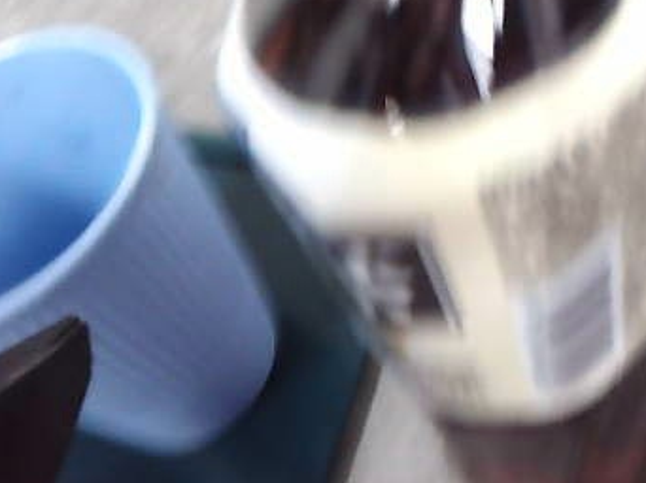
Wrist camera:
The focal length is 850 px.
Q: Is the separation between the bottle at column 482, row 159 and the tool tip below 2 centimeters?
A: no
